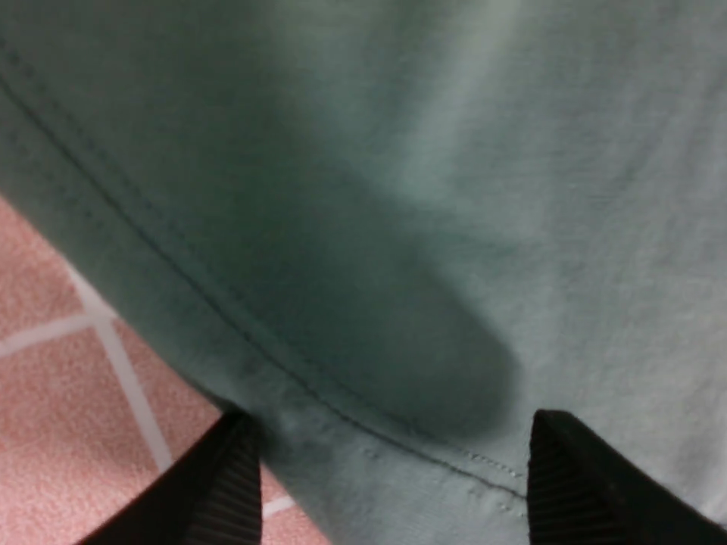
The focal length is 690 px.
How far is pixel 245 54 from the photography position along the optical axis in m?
0.101

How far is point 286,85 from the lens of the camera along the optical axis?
104mm

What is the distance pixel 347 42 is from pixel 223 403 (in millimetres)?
62

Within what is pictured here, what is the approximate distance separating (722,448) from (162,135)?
14.8cm

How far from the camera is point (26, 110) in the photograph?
93 mm

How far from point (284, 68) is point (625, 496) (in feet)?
0.247

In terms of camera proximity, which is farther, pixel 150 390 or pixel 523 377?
pixel 523 377

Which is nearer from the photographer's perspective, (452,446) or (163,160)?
(163,160)

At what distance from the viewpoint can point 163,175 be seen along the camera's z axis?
0.335 ft

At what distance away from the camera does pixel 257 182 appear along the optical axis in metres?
0.107

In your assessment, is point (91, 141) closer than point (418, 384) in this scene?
Yes

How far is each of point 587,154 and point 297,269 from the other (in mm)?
57

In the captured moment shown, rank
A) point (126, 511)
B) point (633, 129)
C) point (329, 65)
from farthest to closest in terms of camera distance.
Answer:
point (633, 129) > point (329, 65) > point (126, 511)

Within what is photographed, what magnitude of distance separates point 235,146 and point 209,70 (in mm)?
11

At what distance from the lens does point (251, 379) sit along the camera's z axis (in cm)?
11.5

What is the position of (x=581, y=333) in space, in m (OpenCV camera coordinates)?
(0.046, 0.013, 0.143)

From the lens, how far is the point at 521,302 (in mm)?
134

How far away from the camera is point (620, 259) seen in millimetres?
137

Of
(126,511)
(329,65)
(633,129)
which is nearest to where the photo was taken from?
(126,511)

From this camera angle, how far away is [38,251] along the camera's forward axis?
10.0 centimetres

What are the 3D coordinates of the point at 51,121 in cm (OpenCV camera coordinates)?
(-4.2, -2.0, 9.5)

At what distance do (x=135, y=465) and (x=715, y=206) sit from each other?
0.392 ft

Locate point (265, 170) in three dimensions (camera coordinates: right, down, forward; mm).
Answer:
(-15, -16, 107)
